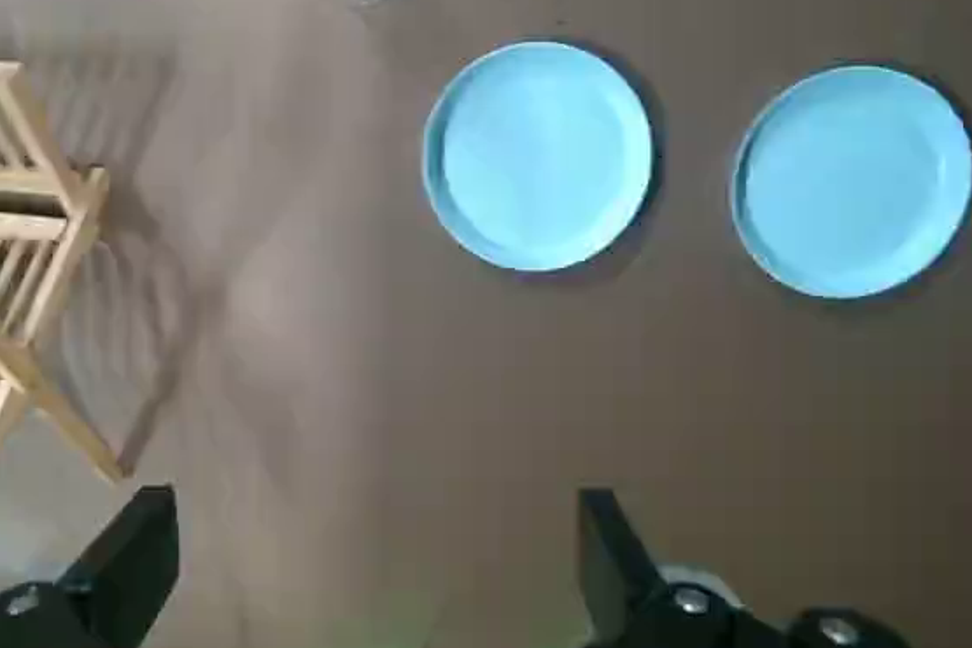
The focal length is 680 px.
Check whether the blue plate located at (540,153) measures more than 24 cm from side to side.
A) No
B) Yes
A
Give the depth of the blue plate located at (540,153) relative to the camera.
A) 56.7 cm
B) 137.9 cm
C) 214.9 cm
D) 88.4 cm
A
